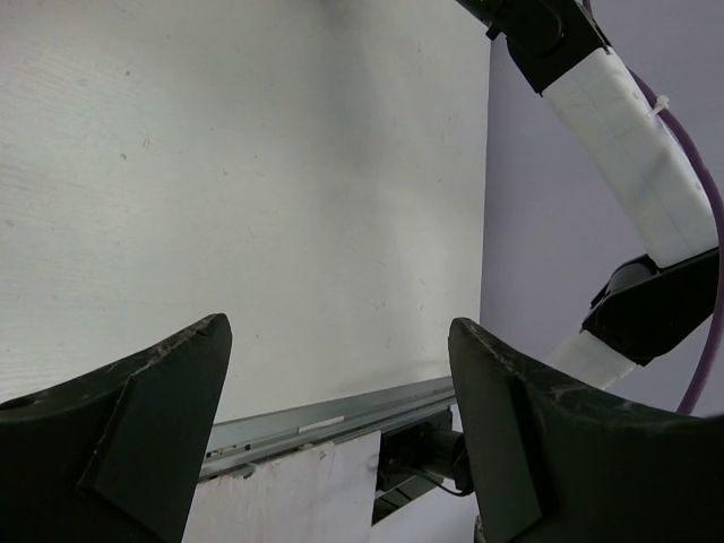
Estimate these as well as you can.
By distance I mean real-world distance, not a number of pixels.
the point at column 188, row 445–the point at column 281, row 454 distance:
12.9 inches.
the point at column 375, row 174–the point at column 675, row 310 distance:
12.9 inches.
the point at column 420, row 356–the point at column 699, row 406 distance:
16.7 inches.
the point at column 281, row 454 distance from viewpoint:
16.4 inches.
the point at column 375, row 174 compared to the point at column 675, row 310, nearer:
The point at column 675, row 310.
